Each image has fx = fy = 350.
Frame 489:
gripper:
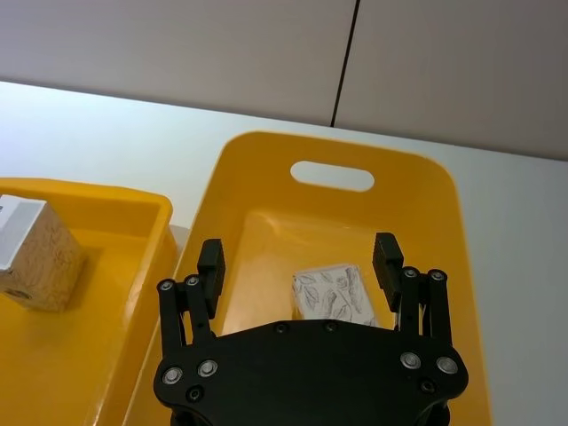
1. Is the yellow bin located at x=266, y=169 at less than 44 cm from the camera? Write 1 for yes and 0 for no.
1
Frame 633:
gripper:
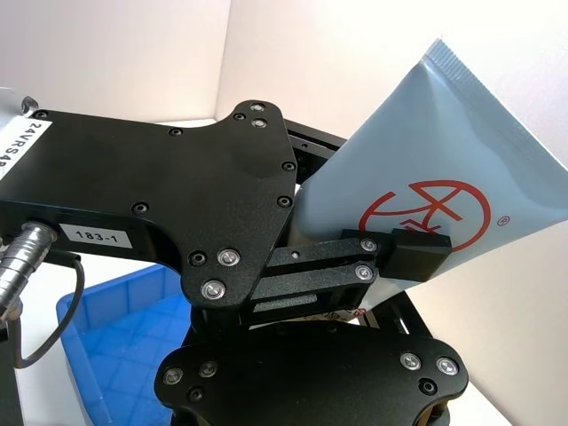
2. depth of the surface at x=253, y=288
~8.8 cm.
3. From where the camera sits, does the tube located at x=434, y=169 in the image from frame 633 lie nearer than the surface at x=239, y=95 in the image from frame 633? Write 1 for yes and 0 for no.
1
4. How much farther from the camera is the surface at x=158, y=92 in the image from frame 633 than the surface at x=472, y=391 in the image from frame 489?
60.3 cm.
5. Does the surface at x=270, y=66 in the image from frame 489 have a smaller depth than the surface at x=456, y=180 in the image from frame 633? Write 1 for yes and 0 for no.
0
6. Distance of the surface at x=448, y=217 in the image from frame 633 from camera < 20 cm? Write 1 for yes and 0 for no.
1
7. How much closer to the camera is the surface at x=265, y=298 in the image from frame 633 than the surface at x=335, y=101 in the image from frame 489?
33.5 cm.
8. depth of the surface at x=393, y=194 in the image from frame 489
~34.2 cm.
